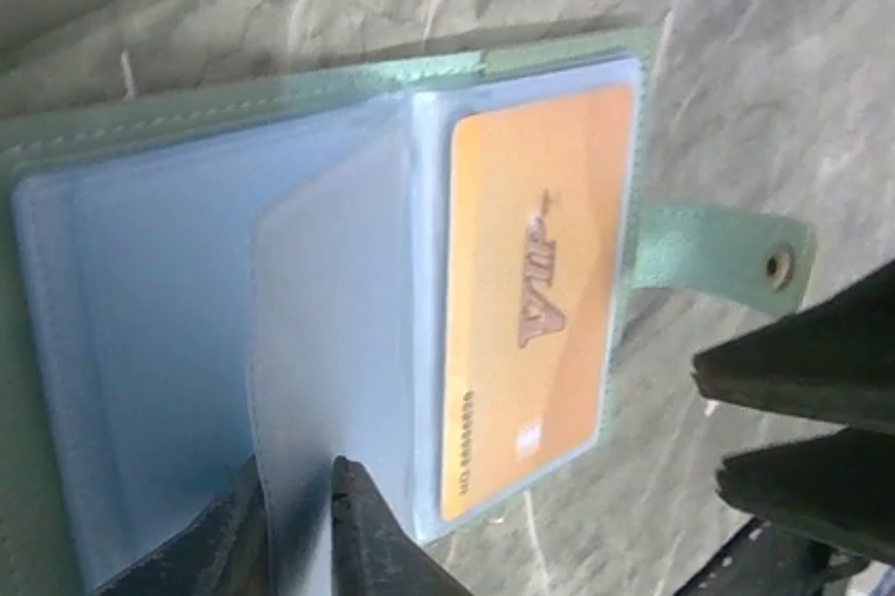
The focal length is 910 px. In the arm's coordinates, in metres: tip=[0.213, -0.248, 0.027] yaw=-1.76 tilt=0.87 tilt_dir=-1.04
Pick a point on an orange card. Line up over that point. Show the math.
Orange card: pixel (539, 154)
Going straight down, the gripper lands at: (291, 466)
Error right in the image ≈ 0.065 m
Error up in the image ≈ 0.046 m
Image right, in the arm's axes = (cos(yaw), sin(yaw)) = (cos(-1.76), sin(-1.76)) = (-0.188, -0.982)
Image up, in the arm's axes = (-sin(yaw), cos(yaw)) = (0.982, -0.188)
Move = error right × image right + error up × image up = 0.065 × (-0.188, -0.982) + 0.046 × (0.982, -0.188) = (0.033, -0.072) m
Target = tip + move = (0.213, -0.248) + (0.033, -0.072) = (0.246, -0.320) m
Distance to move = √(0.033² + (-0.072)²) = 0.079 m
Already lined up (within 0.02 m)? 0.079 ≥ 0.02, so no
